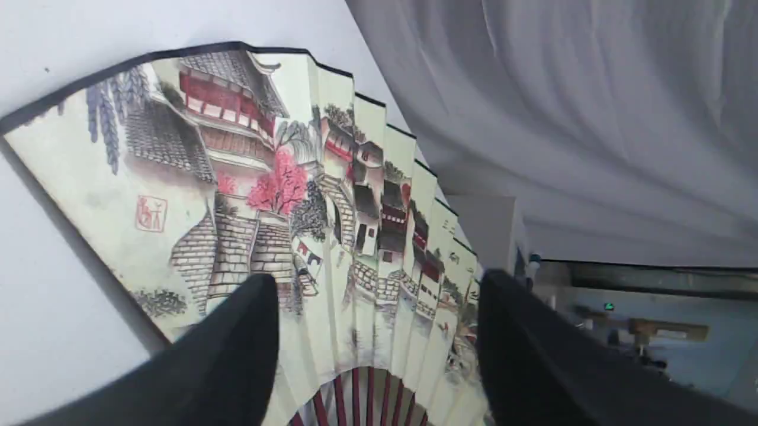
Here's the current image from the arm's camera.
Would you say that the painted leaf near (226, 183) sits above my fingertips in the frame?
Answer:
Yes
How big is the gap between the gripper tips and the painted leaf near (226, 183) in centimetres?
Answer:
About 16.0 centimetres
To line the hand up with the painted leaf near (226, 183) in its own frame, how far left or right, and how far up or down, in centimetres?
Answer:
Left 7.2 centimetres, down 2.1 centimetres
